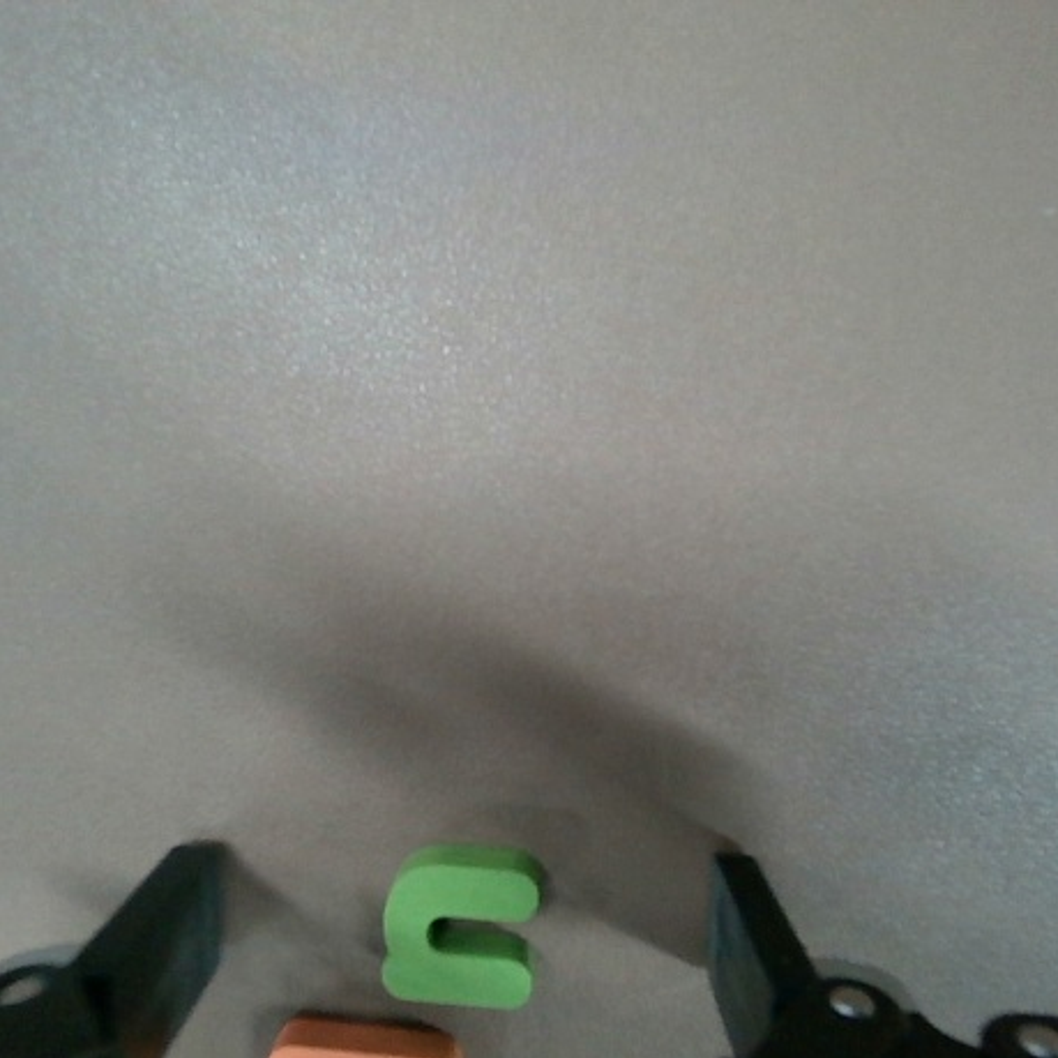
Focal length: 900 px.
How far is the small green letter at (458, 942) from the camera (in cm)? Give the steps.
Actual size ≈ 2.5 cm
Endpoints: (453, 1002), (468, 846)
Size in the image = √((468 - 453)² + (1002 - 846)²) = 157 px
Distance = focal length · actual size / size in the image = 900 · 2.5 / 157 = 14.3 cm
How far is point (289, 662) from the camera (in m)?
0.144
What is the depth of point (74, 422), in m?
0.140
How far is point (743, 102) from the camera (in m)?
0.133
